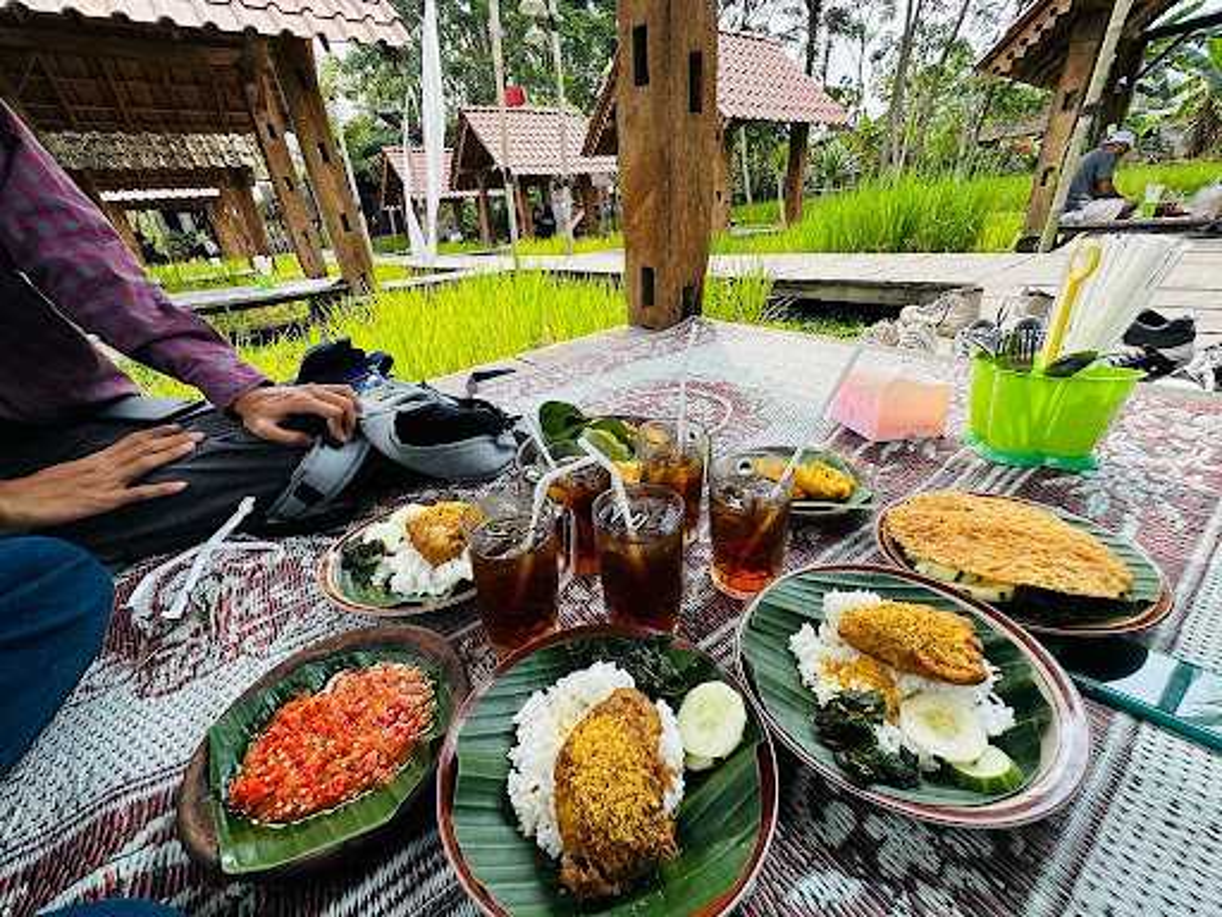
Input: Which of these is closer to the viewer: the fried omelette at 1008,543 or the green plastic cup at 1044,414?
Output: the fried omelette
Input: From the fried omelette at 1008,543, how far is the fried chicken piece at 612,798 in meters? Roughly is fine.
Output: about 0.39 m
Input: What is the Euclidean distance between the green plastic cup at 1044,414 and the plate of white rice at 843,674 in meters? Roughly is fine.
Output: about 0.44 m
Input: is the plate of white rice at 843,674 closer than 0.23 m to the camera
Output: no
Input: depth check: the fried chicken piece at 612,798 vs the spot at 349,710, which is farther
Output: the spot at 349,710
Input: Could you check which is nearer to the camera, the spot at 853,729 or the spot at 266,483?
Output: the spot at 853,729
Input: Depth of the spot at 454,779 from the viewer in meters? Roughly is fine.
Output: about 0.38 m
